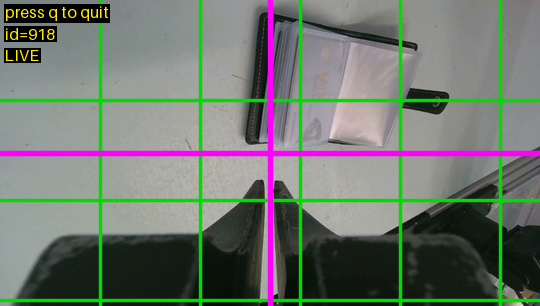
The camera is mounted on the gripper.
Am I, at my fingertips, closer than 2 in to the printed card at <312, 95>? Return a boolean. false
